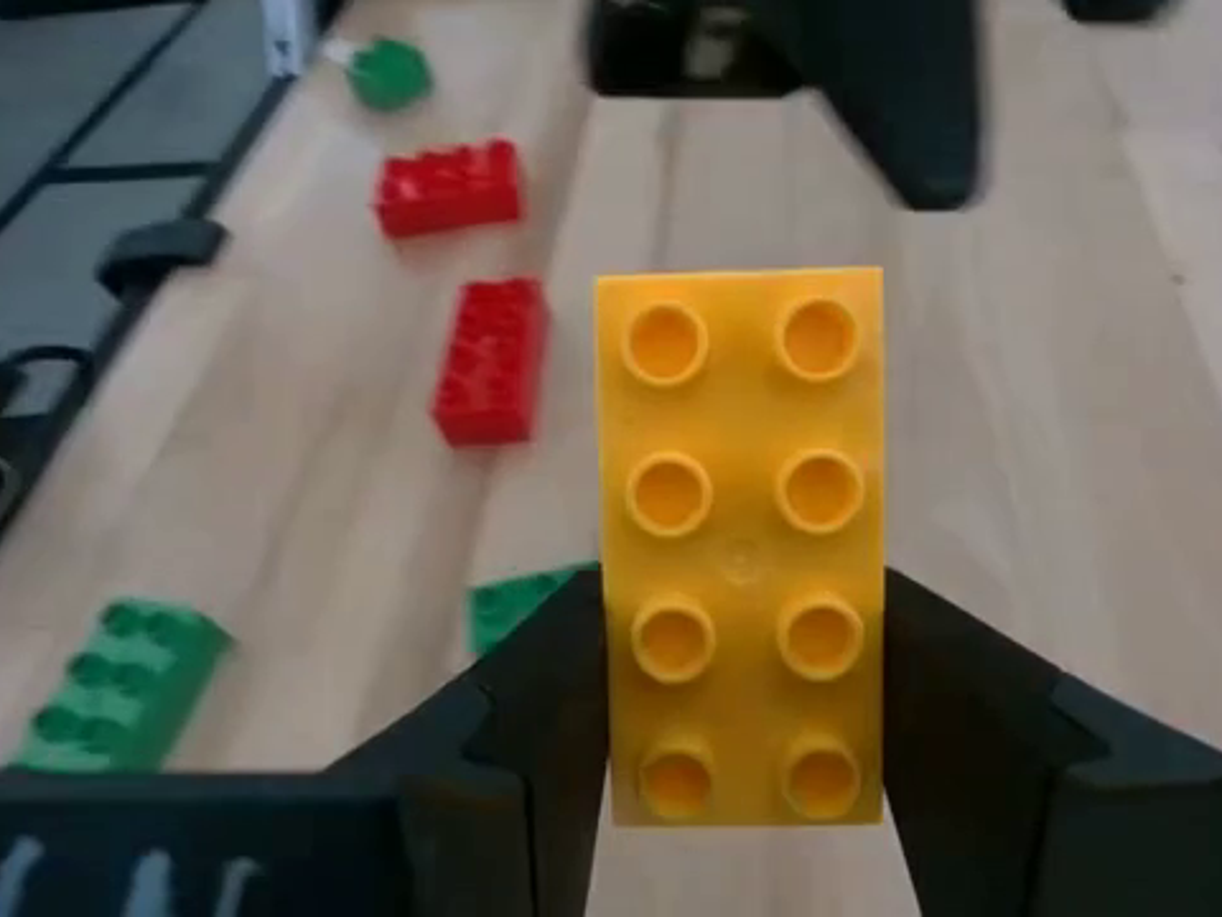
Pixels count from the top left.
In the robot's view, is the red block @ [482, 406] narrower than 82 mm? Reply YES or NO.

YES

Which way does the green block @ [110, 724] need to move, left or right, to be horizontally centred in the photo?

right

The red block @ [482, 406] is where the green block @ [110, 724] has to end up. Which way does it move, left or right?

right

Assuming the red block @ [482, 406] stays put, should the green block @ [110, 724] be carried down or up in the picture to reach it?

up

